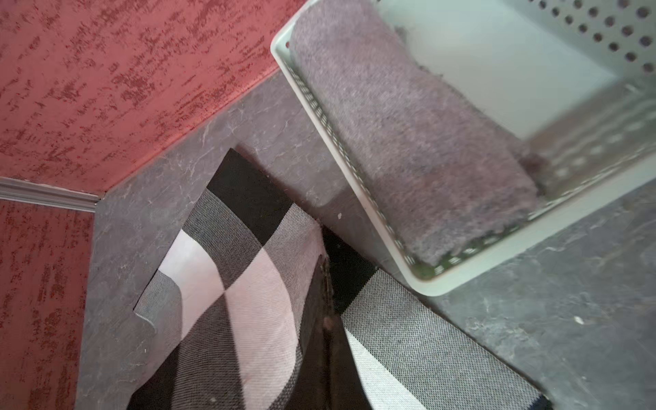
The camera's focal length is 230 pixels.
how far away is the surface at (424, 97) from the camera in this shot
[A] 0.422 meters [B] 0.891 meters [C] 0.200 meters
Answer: C
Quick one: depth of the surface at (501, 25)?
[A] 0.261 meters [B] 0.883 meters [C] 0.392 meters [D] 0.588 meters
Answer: A
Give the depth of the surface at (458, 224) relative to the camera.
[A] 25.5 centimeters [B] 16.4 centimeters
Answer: B
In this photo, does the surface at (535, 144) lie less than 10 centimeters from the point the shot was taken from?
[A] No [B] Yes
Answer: A
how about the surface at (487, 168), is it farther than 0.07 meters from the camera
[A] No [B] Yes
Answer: B
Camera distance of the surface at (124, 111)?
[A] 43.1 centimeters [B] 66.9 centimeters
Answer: A
